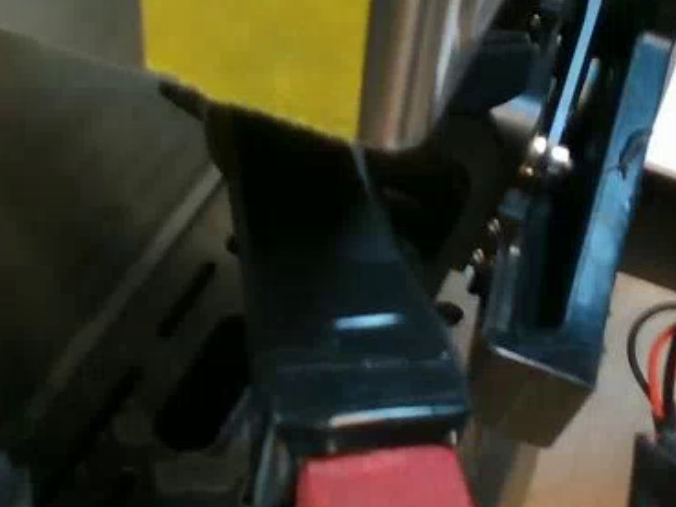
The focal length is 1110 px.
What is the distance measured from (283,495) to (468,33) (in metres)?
0.059

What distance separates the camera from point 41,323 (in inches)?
11.26

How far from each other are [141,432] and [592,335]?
149 millimetres

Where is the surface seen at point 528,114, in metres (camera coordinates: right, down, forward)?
(0.033, -0.024, 0.194)

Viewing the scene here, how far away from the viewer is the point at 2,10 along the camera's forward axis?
126 millimetres

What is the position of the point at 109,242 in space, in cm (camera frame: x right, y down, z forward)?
(-6.5, -0.3, 31.3)

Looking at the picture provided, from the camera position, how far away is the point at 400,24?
10.9 cm

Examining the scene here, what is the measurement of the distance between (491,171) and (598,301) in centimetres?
2.9

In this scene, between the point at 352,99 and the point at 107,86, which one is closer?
the point at 352,99

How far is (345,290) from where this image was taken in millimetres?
146

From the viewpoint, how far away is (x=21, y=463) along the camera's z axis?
279 millimetres

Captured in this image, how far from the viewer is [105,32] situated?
122 mm

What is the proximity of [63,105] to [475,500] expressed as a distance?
14.5cm

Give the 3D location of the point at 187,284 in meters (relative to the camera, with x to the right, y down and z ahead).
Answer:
(-0.046, 0.009, 0.336)

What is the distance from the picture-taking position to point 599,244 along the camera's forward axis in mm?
184

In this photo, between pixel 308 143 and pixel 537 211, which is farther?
pixel 537 211

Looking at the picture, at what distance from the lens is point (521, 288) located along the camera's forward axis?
0.612 feet

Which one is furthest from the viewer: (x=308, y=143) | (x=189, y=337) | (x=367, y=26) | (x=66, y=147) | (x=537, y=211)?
(x=189, y=337)

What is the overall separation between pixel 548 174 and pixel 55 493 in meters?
0.154

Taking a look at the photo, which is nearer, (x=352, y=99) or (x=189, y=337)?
(x=352, y=99)

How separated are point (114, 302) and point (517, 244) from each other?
164mm

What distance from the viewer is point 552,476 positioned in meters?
0.366

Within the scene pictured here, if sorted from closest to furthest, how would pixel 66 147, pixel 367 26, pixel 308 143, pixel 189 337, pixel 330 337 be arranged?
pixel 367 26, pixel 330 337, pixel 308 143, pixel 66 147, pixel 189 337
